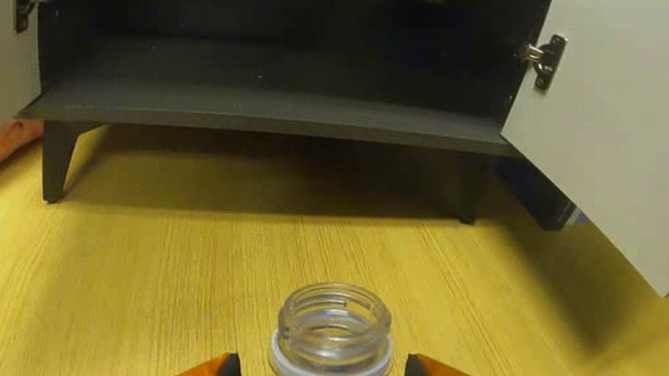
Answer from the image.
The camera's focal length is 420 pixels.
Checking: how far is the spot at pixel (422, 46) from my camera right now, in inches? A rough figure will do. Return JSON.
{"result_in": 24}

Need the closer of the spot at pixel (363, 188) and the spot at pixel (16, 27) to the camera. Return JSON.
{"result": "spot at pixel (16, 27)"}

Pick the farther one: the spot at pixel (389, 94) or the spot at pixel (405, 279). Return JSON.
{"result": "spot at pixel (389, 94)"}

